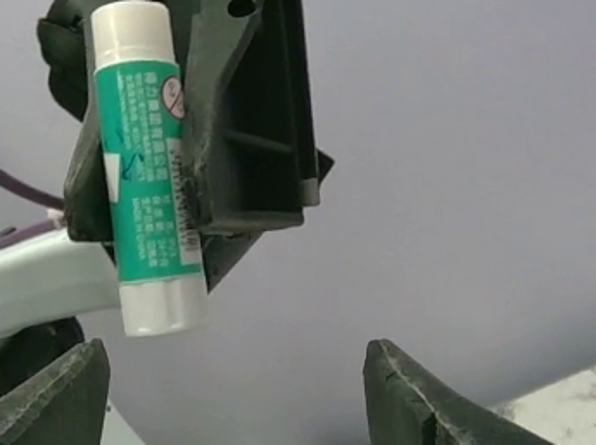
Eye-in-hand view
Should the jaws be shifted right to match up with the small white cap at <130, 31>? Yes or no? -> no
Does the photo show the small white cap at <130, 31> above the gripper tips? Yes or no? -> yes
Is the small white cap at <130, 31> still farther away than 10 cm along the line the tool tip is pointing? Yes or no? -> no
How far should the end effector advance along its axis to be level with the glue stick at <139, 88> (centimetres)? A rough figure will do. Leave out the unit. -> 4
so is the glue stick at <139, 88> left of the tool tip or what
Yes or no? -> yes
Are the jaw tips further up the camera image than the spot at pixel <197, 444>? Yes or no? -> yes
